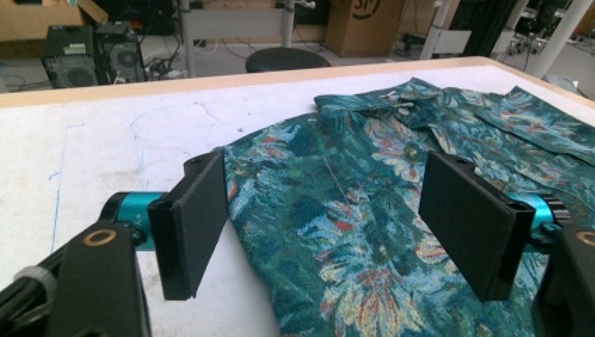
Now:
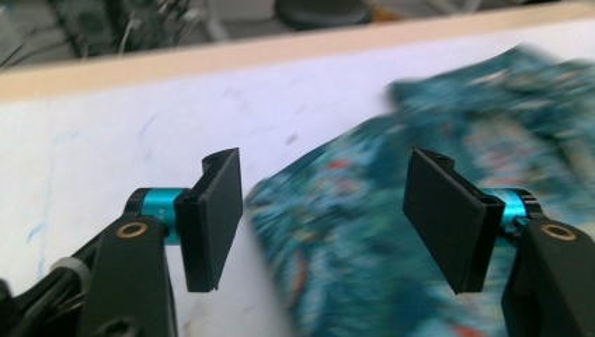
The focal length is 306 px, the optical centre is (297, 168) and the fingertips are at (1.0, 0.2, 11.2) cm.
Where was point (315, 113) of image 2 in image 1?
[259, 115]
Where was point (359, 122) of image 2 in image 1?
[289, 117]
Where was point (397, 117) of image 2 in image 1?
[315, 113]
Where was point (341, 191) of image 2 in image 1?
[273, 155]
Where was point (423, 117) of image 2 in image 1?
[333, 112]
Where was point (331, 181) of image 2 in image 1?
[266, 149]
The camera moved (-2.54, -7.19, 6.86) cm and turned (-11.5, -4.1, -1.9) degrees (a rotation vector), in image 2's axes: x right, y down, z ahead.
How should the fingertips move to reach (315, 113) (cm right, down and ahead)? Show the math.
Match in image 1: (259, 115)
Lens distortion: small
Corrected for the turn = (259, 115) rotated by (11.5, 4.1, 1.9) degrees = (283, 48)
Disparity in y = 48 - 113 = -65 px
Pixels from centre = 48 - 168 = -120 px
Depth = (focal length * move down - pixels from centre * move ahead) / disparity = (306 * (-7.19) - (-120) * 6.86) / (-65) = (-2200.14 - (-823.2)) / (-65) = -1376.94 / (-65) = 21.2 cm
Right of the camera = (x - centre x) * depth / focal length = (315 - 297) * 21.2 / 306 = 1.2 cm
Down from the camera = (y - centre y) * depth / focal length = (113 - 168) * 21.2 / 306 = -3.8 cm
From the fingertips = (right, down, depth) - fingertips = (1.2, -3.8, 21.2) - (1.0, 0.2, 11.2) = (0.2, -4.0, 10.0) cm
Between the fingers? no
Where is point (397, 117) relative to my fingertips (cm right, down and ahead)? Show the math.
Match in image 1: (315, 113)
Lens distortion: small
Corrected for the turn = (315, 113) rotated by (11.5, 4.1, 1.9) degrees = (342, 47)
Disparity in y = 47 - 117 = -70 px
Pixels from centre = 47 - 168 = -121 px
Depth = (focal length * move down - pixels from centre * move ahead) / disparity = (306 * (-7.19) - (-121) * 6.86) / (-70) = (-2200.14 - (-830.06)) / (-70) = -1370.08 / (-70) = 19.6 cm
Right of the camera = (x - centre x) * depth / focal length = (397 - 297) * 19.6 / 306 = 6.4 cm
Down from the camera = (y - centre y) * depth / focal length = (117 - 168) * 19.6 / 306 = -3.3 cm
From the fingertips = (right, down, depth) - fingertips = (6.4, -3.3, 19.6) - (1.0, 0.2, 11.2) = (5.4, -3.5, 8.4) cm
Between the fingers? no
